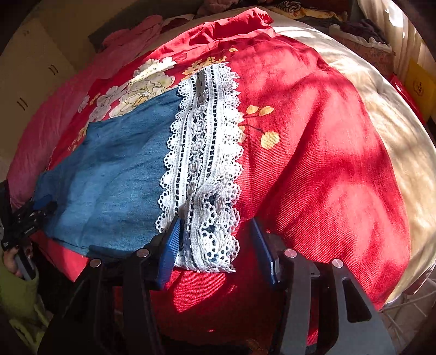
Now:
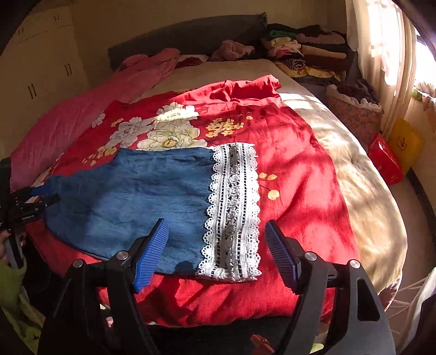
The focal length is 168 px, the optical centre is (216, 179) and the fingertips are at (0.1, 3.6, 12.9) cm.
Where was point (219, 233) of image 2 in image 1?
[178, 194]
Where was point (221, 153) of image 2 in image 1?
[188, 84]
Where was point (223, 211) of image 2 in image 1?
[184, 160]
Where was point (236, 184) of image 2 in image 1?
[201, 116]
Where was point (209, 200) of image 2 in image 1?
[167, 144]
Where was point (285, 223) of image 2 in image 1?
[290, 192]
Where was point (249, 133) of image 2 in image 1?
[231, 63]
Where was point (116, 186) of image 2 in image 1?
[84, 164]
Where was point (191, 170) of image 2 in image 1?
[154, 115]
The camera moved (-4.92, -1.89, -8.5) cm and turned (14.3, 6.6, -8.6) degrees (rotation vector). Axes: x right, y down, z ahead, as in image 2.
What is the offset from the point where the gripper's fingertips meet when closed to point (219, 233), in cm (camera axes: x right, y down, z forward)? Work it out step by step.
In image 1: (178, 194)
Lens distortion: small
Corrected for the turn = (178, 194) rotated by (-14.3, -6.6, 8.6) degrees = (149, 231)
Shift in x = 149 - 219 = -70 px
Pixels from centre = 149 - 216 = -67 px
Depth = (focal length * move right - pixels from centre * move ahead) / shift = (168 * (-4.92) - (-67) * (-8.5)) / (-70) = (-826.56 - 569.5) / (-70) = -1396.06 / (-70) = 19.9 cm
Right of the camera ~ 0.4 cm
Down from the camera ~ 6.6 cm
Offset = (right, down, depth) - fingertips = (0.4, 6.6, 19.9) - (0.1, 3.6, 12.9) = (0.3, 3.0, 7.0) cm
Would the fingertips close on that exact spot? no
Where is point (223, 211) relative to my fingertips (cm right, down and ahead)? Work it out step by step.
In image 1: (184, 160)
Lens distortion: small
Corrected for the turn = (184, 160) rotated by (-14.3, -6.6, 8.6) degrees = (164, 196)
Shift in x = 164 - 223 = -59 px
Pixels from centre = 164 - 216 = -52 px
Depth = (focal length * move right - pixels from centre * move ahead) / shift = (168 * (-4.92) - (-52) * (-8.5)) / (-59) = (-826.56 - 442) / (-59) = -1268.56 / (-59) = 21.5 cm
Right of the camera = (x - centre x) * depth / focal length = (223 - 216) * 21.5 / 168 = 0.9 cm
Down from the camera = (y - centre y) * depth / focal length = (211 - 179) * 21.5 / 168 = 4.1 cm
Offset = (right, down, depth) - fingertips = (0.9, 4.1, 21.5) - (0.1, 3.6, 12.9) = (0.8, 0.5, 8.6) cm
Would the fingertips close on that exact spot? no
